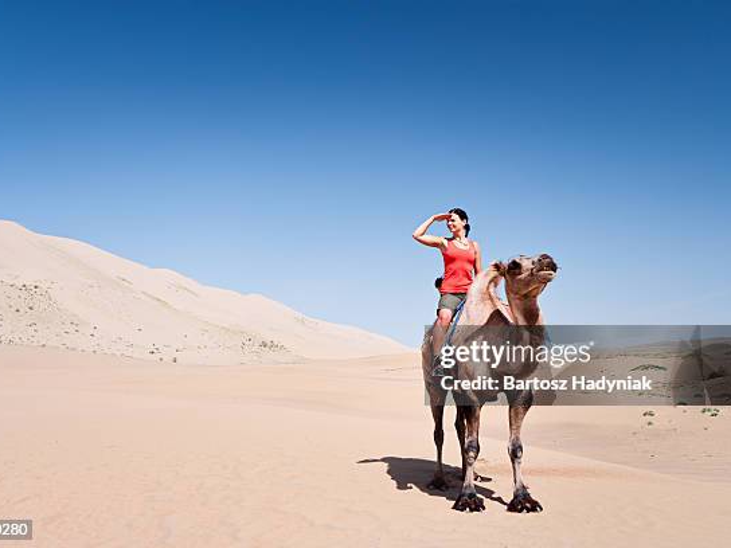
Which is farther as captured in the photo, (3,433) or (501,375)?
(3,433)

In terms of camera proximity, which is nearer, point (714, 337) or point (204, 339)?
point (714, 337)

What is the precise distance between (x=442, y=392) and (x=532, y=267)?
260 cm

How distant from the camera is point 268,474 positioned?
898cm

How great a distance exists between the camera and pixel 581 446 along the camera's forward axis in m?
17.6

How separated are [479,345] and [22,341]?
37197 millimetres

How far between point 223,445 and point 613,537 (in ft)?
21.6

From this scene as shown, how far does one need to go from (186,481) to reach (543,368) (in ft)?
16.4

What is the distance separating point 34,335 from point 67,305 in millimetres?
10807

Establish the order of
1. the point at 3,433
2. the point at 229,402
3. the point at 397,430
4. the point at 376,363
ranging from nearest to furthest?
the point at 3,433 < the point at 397,430 < the point at 229,402 < the point at 376,363

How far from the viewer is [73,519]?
278 inches

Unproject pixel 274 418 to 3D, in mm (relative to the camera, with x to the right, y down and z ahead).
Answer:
(-2170, 3456, 14866)

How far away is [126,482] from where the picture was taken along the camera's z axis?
8.41m

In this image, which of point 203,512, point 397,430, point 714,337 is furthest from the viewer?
point 714,337

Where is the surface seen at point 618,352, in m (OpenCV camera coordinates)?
(16.30, 5.07, 40.59)

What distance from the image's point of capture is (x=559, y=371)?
2984 centimetres

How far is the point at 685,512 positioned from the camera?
7953mm

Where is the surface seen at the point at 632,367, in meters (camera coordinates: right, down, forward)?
(13.09, 4.59, 30.96)

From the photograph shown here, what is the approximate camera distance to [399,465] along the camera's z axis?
34.5 ft

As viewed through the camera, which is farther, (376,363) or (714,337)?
(376,363)

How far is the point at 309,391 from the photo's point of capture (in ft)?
84.9

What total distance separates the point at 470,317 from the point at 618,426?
14.4 meters

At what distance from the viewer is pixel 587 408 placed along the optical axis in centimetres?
2306
